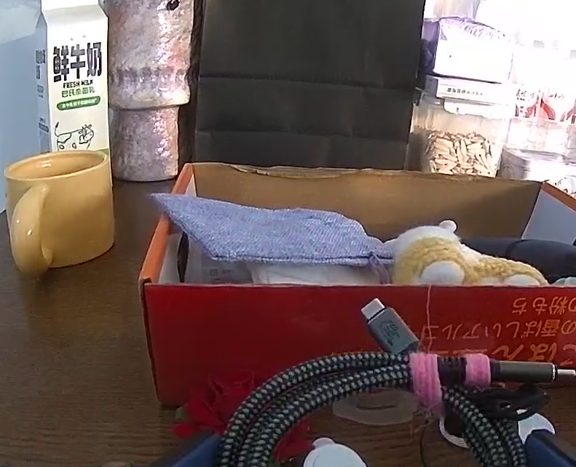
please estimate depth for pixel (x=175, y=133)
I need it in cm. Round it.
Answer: Estimated at 65 centimetres.
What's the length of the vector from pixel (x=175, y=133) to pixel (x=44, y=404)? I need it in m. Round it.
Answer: It's about 0.44 metres.
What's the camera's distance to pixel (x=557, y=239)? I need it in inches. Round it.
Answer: Around 17 inches.
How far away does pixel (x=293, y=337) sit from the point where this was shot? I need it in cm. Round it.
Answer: Estimated at 25 centimetres.
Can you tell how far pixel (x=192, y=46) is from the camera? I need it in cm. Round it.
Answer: About 62 centimetres from the camera.
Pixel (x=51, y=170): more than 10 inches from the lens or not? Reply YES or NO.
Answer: YES
